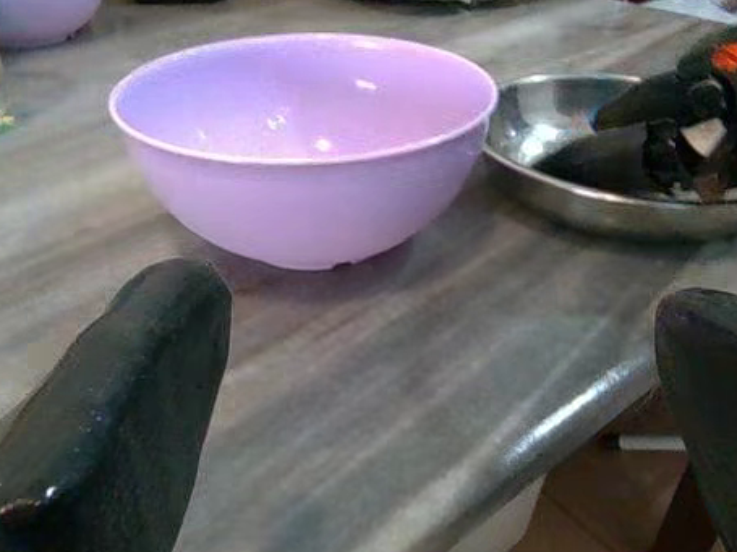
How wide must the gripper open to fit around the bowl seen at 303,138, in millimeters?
116 mm
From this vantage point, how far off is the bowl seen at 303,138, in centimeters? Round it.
31 cm
